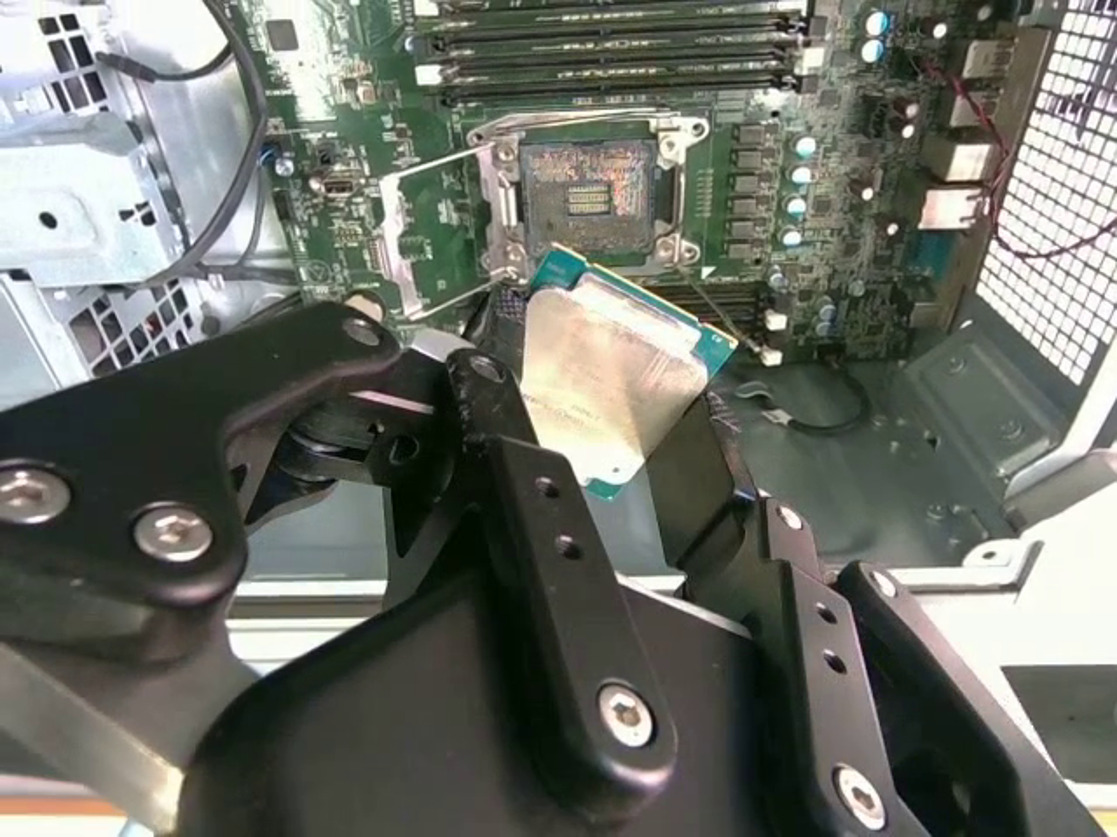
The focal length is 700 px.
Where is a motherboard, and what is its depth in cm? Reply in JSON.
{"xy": [774, 161], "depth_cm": 29.8}
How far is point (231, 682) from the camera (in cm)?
6.3
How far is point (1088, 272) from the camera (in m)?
0.23
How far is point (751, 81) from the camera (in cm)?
27.9
